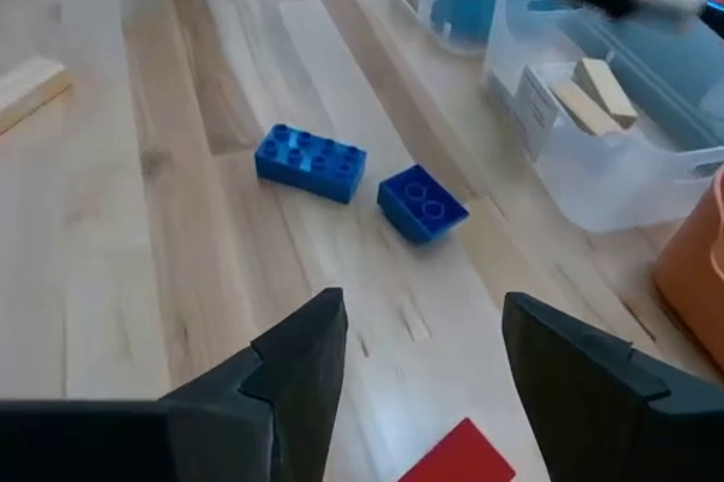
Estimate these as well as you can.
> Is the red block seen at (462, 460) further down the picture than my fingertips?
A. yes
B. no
A
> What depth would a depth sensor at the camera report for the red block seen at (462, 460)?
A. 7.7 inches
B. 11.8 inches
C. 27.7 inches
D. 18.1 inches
A
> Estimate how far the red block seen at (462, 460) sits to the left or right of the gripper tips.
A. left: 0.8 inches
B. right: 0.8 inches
B
